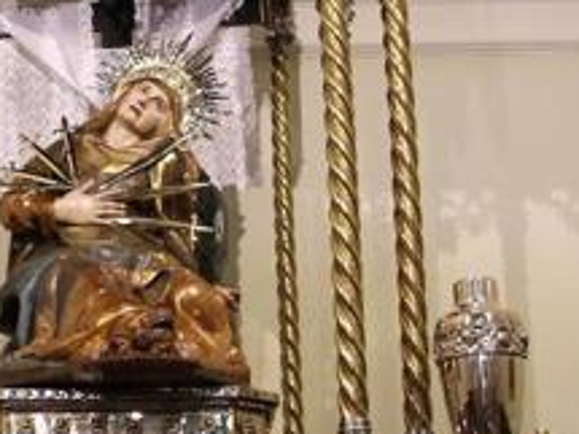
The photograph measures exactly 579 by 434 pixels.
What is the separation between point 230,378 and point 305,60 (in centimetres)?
262

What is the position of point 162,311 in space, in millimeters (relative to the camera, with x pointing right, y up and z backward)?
(-442, -331, -5997)

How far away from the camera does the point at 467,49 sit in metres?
8.29

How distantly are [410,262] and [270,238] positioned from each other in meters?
2.41

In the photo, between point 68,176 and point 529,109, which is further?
point 529,109

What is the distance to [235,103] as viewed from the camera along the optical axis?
25.5 feet

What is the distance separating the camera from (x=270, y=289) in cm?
793

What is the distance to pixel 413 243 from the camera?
563cm

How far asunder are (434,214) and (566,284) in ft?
2.22

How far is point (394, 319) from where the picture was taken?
7.98 m

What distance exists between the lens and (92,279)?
606cm

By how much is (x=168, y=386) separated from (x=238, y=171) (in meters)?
2.04

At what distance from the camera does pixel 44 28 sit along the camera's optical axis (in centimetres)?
764

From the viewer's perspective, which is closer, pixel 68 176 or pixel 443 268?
pixel 68 176

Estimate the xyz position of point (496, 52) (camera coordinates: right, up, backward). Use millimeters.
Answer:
(980, 784, -8307)

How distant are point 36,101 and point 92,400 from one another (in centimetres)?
215

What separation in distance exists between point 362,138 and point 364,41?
46 cm

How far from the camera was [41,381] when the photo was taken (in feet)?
19.2

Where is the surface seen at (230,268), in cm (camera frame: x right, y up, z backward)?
(-27, -23, -787)

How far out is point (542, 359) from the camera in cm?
801
